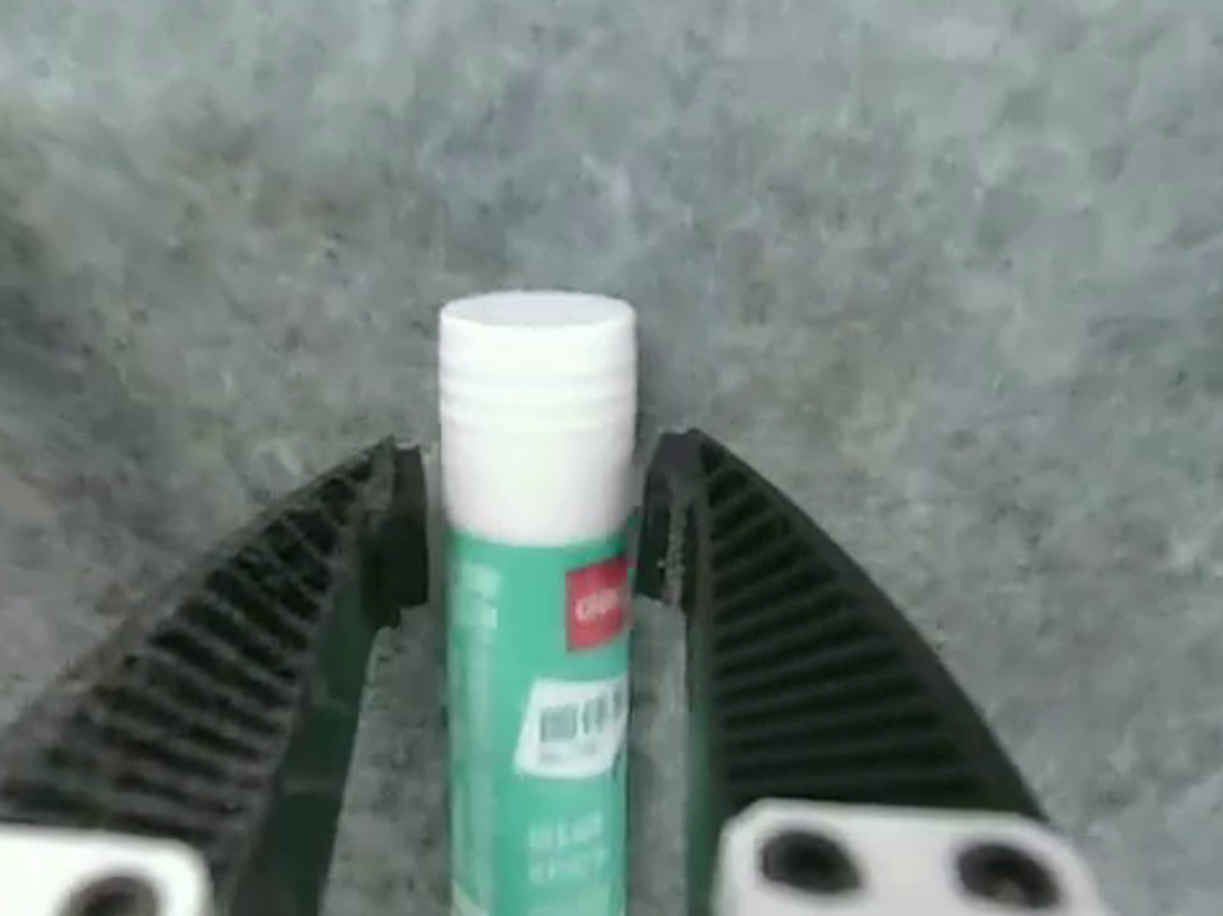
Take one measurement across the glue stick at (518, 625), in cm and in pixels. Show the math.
Actual span ≈ 1.9 cm
Opposite edges: (447, 625), (630, 625)
Span in the image = 630 − 447 = 183 px
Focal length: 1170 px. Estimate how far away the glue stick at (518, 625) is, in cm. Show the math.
Distance from the camera = focal length × actual span / span in the image = 1170 × 1.9 / 183 = 12.1 cm
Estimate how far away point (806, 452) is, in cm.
12.9
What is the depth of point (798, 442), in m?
0.128
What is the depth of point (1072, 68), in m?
0.119
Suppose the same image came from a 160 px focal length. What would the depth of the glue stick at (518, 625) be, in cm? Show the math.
Distance from the camera = focal length × actual span / span in the image = 160 × 1.9 / 183 = 1.7 cm
